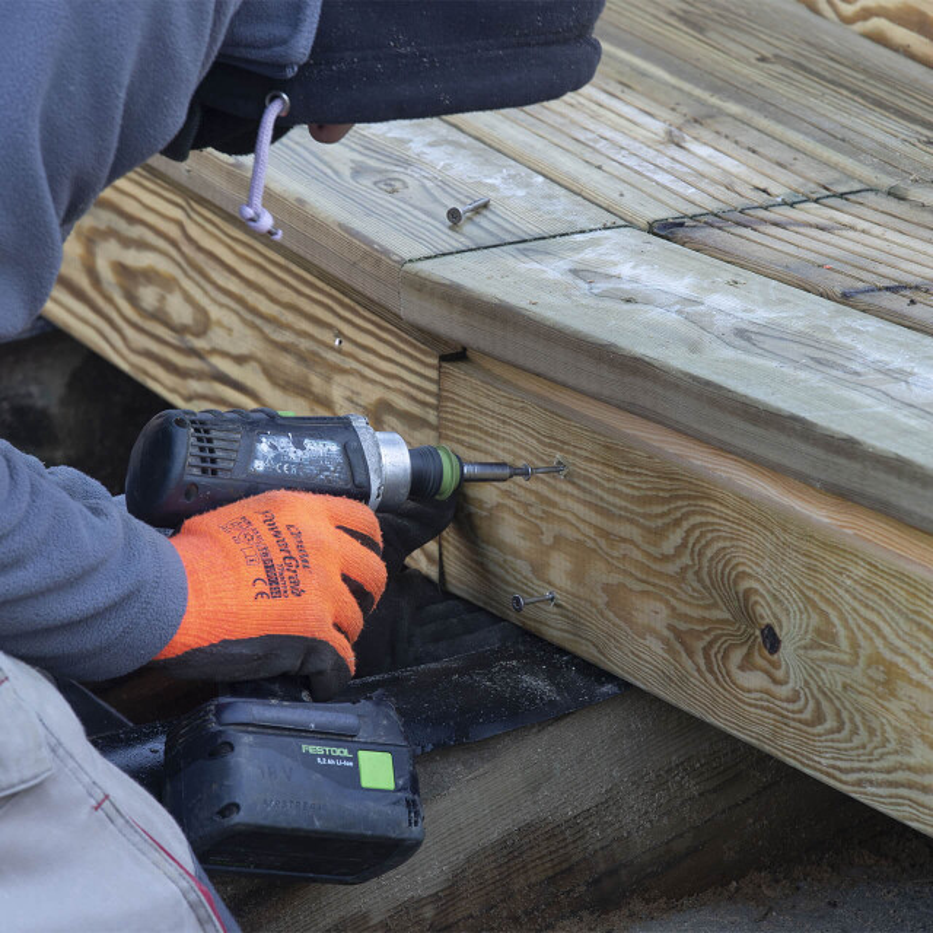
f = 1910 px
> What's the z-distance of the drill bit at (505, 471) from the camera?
about 107.5 centimeters
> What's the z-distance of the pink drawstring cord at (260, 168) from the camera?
about 89.3 centimeters
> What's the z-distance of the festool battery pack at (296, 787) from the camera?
about 90.6 centimeters
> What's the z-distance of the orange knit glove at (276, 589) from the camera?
about 97.1 centimeters
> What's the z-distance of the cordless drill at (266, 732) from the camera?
about 92.0 centimeters
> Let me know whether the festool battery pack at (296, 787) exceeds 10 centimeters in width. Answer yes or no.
no
